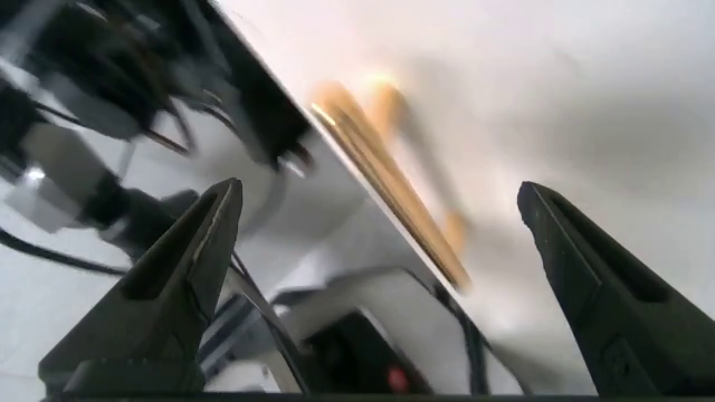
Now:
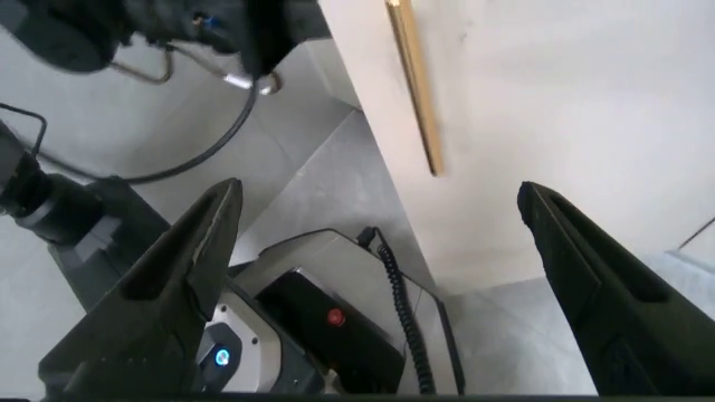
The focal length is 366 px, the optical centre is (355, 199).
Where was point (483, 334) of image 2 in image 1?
out of view
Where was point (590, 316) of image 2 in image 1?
on the gripper
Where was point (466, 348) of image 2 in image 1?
out of view
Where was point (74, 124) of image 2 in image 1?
[151, 160]
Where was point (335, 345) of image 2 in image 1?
out of view
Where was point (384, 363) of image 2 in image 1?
out of view
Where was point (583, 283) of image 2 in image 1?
on the gripper
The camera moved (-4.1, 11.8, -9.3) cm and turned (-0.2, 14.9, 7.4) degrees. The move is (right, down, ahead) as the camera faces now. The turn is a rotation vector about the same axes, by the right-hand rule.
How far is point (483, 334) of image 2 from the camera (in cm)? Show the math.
Same point in image 1: out of view, so can't triangulate
Depth by eye ≈ 73.4 cm
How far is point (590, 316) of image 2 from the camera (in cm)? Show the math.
Same point in image 1: it moves with the camera, so can't triangulate
Depth by eye ≈ 9.2 cm
